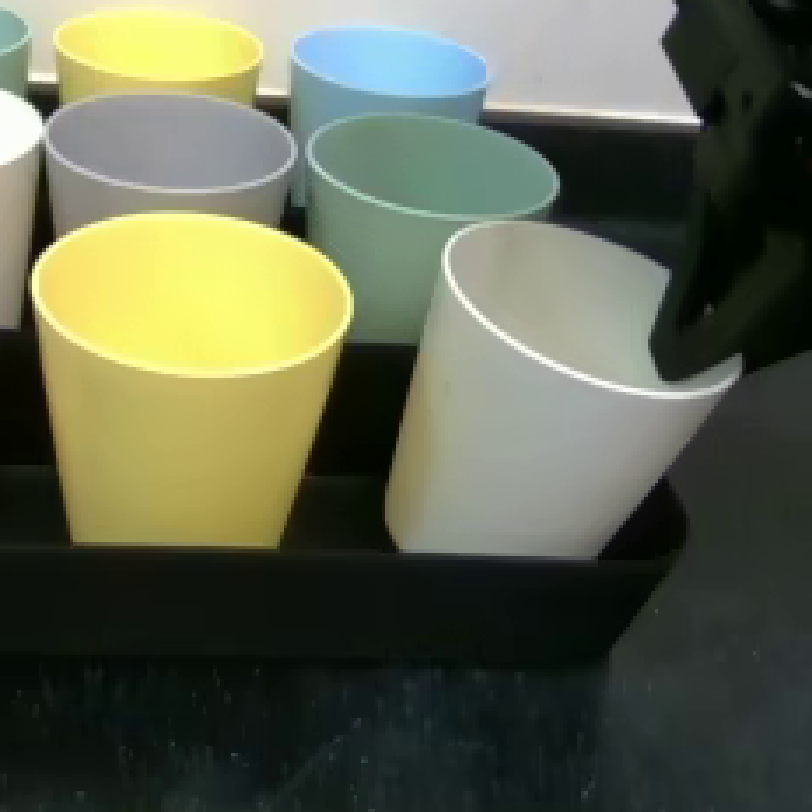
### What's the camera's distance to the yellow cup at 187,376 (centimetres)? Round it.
The camera is 24 cm from the yellow cup at 187,376.

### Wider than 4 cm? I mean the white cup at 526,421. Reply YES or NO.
YES

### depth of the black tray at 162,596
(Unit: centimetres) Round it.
Around 27 cm.

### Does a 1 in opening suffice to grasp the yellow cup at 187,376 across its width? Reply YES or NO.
NO

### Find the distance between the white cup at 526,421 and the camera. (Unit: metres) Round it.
0.25 m, roughly.

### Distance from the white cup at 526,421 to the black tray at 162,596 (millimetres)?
My estimate is 93 mm.

